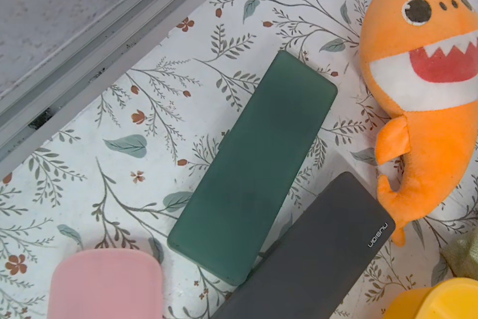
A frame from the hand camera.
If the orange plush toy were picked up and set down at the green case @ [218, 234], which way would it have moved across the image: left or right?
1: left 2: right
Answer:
1: left
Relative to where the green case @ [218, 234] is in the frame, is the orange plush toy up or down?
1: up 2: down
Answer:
1: up
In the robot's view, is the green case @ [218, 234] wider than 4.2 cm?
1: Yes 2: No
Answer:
1: Yes
